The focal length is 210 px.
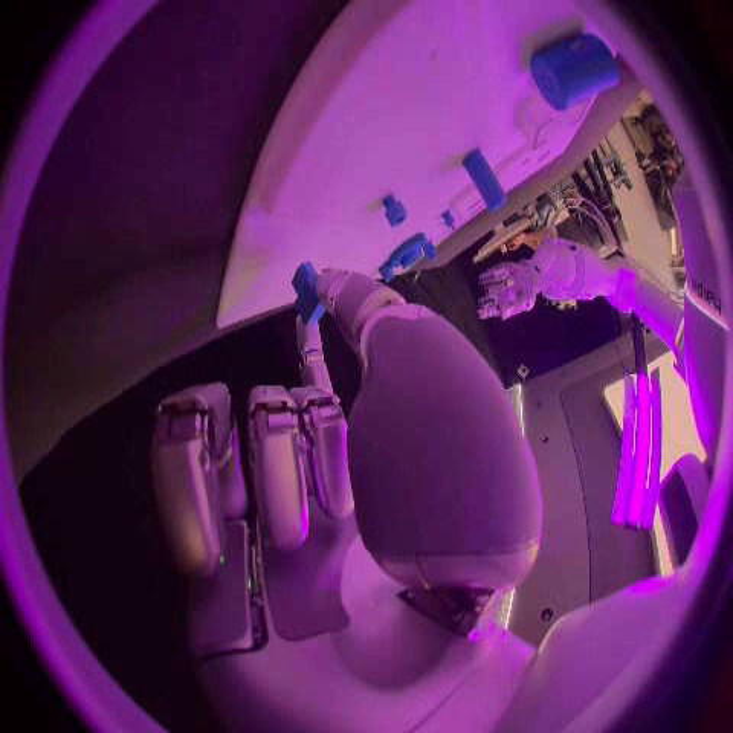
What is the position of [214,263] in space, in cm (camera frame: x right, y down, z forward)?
(-8.5, -4.7, 9.7)

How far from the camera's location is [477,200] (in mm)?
216

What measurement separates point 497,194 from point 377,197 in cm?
8.3

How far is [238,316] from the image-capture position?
158 millimetres

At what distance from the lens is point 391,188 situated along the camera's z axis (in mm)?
107

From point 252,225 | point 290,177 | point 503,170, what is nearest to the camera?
point 290,177

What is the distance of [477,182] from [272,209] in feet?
0.434

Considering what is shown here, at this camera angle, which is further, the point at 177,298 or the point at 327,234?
the point at 327,234

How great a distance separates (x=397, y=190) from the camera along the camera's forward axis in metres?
0.113

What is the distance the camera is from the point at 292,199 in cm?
7.5

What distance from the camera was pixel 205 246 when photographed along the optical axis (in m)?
0.083

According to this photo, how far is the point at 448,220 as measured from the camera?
0.750ft

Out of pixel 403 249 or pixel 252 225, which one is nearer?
pixel 252 225

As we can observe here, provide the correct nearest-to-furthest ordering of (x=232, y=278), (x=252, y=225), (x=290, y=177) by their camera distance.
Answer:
(x=290, y=177), (x=252, y=225), (x=232, y=278)

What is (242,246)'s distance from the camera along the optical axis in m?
0.096

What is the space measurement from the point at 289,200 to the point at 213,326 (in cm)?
12.7

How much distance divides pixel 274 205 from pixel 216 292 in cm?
8.1

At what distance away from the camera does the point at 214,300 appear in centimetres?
12.4

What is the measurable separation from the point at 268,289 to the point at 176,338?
0.082 m

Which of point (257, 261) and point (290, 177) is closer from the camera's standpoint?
point (290, 177)

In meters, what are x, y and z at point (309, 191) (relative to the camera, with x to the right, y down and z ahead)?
(-0.022, -0.060, 0.076)

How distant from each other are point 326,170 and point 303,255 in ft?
0.259

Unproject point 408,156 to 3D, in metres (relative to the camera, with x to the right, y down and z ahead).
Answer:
(0.025, -0.087, 0.085)
